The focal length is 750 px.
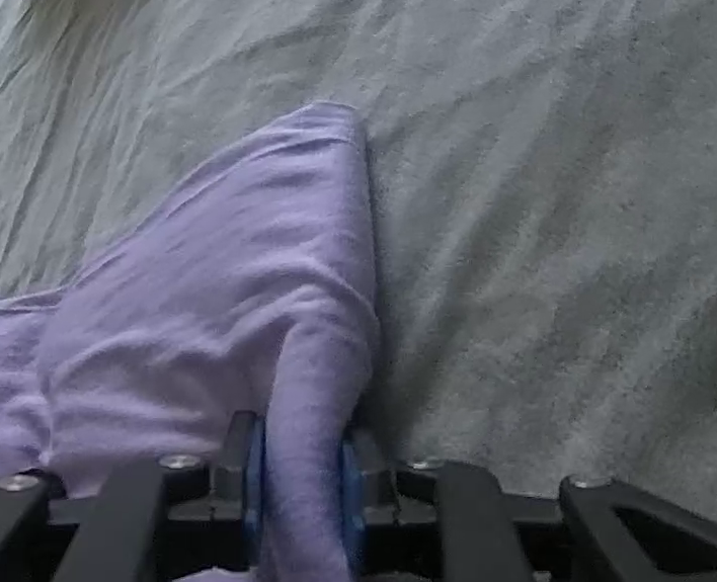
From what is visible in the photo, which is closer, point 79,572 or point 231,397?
point 79,572

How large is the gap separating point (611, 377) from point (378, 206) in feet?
0.24

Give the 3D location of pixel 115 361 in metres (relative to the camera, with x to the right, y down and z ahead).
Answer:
(-0.058, 0.017, 0.174)

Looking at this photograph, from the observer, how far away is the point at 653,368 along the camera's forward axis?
12.0cm

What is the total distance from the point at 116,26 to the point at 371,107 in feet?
0.79

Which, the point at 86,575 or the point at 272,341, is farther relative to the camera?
the point at 272,341

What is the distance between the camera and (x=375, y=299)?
0.16 meters

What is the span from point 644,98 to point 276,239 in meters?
0.08

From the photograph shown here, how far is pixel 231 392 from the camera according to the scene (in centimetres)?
15.3

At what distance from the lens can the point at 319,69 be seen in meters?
0.23

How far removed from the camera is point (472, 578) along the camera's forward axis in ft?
0.23

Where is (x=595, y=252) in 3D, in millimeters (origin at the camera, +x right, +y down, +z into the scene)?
(44, -7, 136)

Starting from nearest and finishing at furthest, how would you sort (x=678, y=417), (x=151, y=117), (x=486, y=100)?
(x=678, y=417) → (x=486, y=100) → (x=151, y=117)

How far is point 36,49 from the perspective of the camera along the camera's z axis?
1.600 ft

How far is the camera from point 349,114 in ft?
0.62

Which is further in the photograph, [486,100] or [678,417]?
[486,100]

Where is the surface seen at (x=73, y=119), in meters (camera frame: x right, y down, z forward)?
(-0.148, -0.089, 0.367)

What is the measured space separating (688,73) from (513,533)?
10.0 cm

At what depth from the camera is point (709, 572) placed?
70mm

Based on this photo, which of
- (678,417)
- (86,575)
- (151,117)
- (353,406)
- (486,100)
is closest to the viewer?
(86,575)

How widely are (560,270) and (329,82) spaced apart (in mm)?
109

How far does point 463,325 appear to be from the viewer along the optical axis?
0.15m

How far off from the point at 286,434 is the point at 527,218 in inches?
2.55
